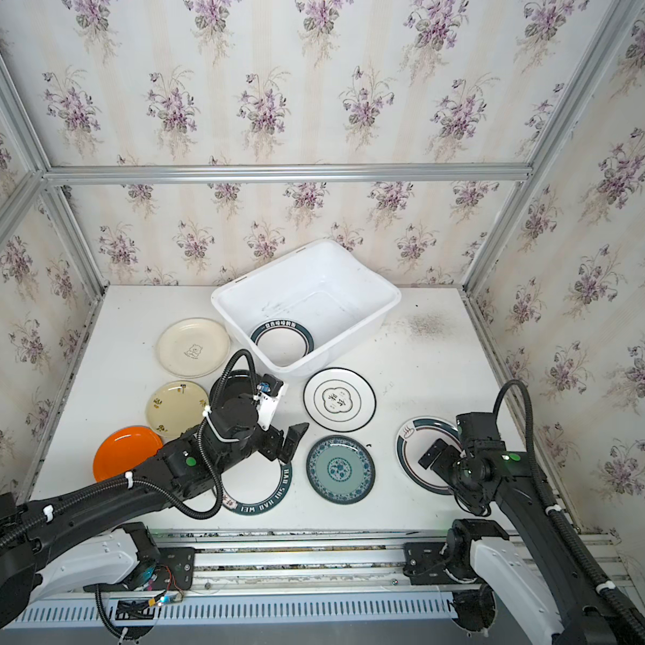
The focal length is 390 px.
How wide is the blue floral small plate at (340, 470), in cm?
14.2
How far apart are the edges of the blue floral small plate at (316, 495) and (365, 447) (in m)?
0.153
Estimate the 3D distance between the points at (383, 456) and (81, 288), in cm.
97.2
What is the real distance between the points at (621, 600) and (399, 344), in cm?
73.8
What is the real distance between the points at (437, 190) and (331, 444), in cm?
73.4
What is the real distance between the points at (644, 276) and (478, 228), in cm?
46.2
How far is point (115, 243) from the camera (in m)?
1.175
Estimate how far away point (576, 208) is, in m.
0.887
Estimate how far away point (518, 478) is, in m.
0.564
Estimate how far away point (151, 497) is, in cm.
51.3
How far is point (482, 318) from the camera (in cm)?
123.8
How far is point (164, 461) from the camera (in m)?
0.560
